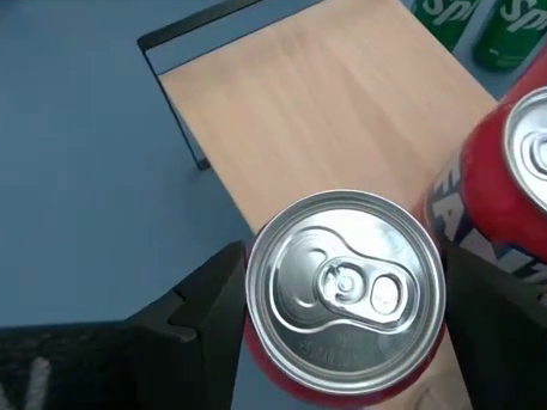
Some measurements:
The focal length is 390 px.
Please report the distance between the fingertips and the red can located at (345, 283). 1.3 cm
